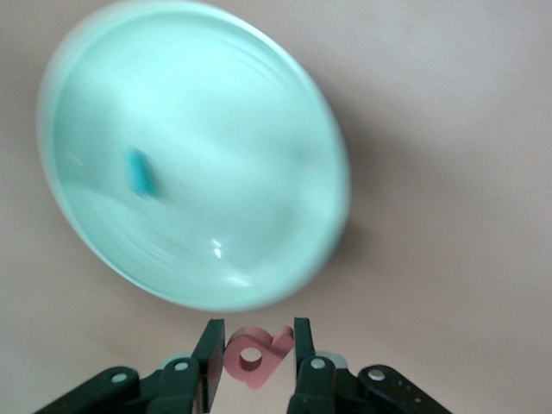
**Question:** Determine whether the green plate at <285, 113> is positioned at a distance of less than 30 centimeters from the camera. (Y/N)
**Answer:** Y.

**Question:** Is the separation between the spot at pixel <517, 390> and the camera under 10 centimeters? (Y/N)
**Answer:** N.

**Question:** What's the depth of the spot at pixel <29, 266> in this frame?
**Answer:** 30.5 centimeters.

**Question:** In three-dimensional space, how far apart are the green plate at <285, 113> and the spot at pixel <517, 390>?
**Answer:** 27.9 centimeters.

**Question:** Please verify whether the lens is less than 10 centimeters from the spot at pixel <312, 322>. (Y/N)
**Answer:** N.

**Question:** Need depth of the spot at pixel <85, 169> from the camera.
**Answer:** 24.0 centimeters.

